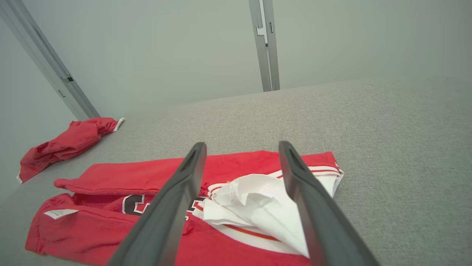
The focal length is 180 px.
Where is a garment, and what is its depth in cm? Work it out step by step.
Location: (79, 137)
Endpoints: (60, 133), (75, 156)
Apparent size = √((75 − 60)² + (156 − 133)²) = 27 px
True size ≈ 6.1 cm
Distance = focal length × true size ÷ apparent size = 180 × 6.1 ÷ 27 = 40.7 cm
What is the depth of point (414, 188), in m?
0.202
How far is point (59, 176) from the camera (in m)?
0.394
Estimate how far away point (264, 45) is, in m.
0.716
